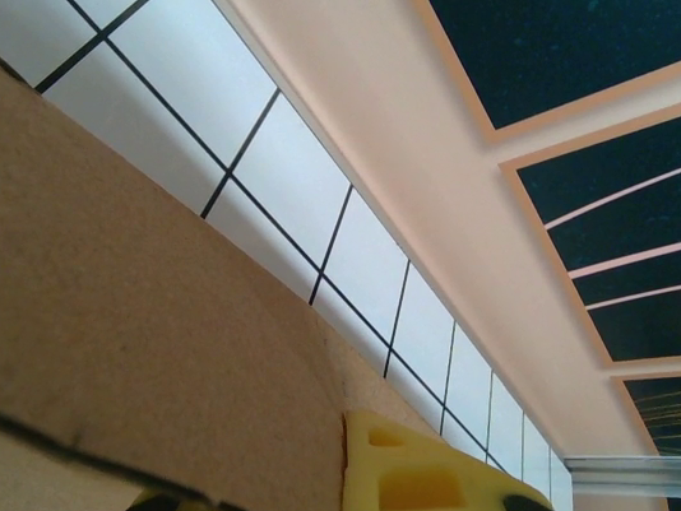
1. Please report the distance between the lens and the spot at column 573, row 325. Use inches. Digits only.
22.0
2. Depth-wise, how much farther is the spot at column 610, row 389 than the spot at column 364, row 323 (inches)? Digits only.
9.3
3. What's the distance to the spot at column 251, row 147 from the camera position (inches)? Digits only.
13.2
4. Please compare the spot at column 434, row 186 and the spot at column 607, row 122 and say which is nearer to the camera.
spot at column 607, row 122
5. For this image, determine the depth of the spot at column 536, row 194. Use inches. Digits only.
17.3
